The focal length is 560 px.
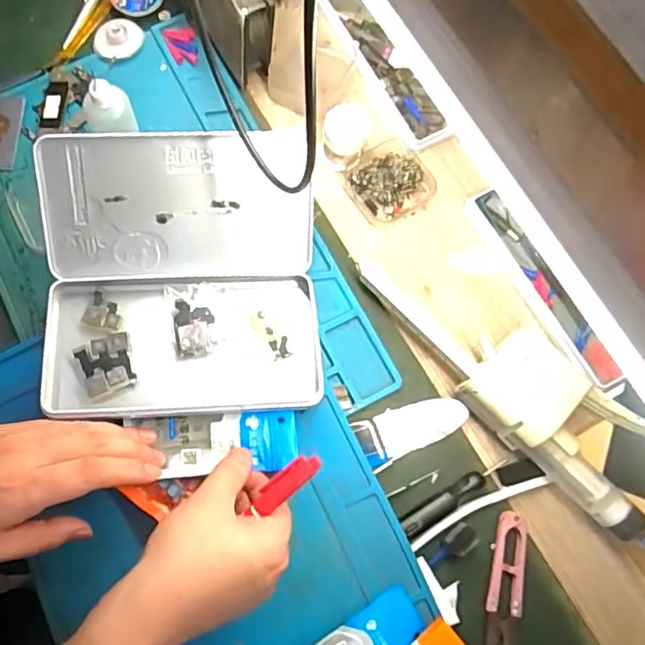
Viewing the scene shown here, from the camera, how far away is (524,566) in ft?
1.339

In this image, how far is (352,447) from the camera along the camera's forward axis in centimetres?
40.9

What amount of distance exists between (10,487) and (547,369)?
0.346m

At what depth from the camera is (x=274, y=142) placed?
0.397 m

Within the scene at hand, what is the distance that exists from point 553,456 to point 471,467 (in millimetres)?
54

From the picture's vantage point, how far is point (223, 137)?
390mm

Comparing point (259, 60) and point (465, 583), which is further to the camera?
point (259, 60)

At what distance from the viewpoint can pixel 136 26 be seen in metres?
0.481

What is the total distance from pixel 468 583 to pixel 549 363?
16.3 centimetres

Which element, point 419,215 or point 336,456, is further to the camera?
point 419,215

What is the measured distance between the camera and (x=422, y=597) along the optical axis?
38.6 cm

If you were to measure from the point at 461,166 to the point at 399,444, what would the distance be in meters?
0.235

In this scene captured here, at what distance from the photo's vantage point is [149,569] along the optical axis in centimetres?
28.0

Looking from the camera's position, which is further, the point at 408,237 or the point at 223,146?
the point at 408,237

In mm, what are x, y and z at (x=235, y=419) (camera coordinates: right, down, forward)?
(-62, 68, 389)

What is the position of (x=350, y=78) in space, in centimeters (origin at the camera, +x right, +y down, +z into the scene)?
(2.2, -20.3, 47.7)

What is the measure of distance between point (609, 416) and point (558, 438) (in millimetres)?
55

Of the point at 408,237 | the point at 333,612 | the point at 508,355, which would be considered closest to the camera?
the point at 333,612

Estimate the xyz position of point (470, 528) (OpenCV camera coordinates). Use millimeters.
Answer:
(101, 145, 407)

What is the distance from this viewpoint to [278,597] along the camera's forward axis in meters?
0.376

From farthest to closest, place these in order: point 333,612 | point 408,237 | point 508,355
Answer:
point 408,237 > point 508,355 > point 333,612

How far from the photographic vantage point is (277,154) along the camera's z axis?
0.401 m

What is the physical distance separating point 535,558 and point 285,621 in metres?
0.183
